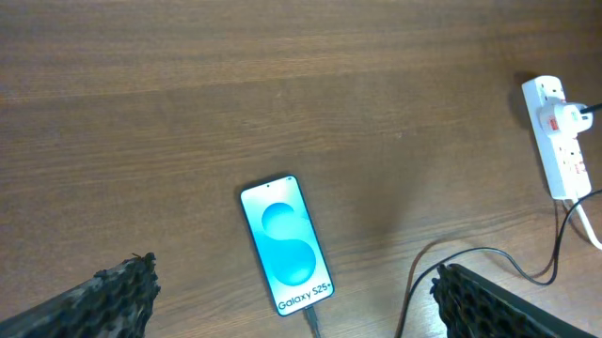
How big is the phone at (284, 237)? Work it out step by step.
True size: about 15.7 cm
Endpoints: (266, 182), (307, 305)
Size in pixels = sqrt((307 - 266)^2 + (305 - 182)^2) = 130 px
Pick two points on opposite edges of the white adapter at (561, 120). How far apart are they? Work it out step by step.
True size: about 20.5 cm
Endpoints: (550, 76), (582, 196)
Size in pixels = sqrt((582 - 550)^2 + (196 - 76)^2) = 124 px
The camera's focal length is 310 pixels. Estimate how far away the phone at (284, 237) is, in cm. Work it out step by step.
Distance from the camera = focal length * true size / size in pixels = 310 * 15.7 / 130 = 37.4 cm
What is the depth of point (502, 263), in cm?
46.0
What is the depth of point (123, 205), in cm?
34.1
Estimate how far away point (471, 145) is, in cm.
47.9
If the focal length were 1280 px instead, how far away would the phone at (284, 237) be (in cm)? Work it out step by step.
Distance from the camera = focal length * true size / size in pixels = 1280 * 15.7 / 130 = 154.6 cm
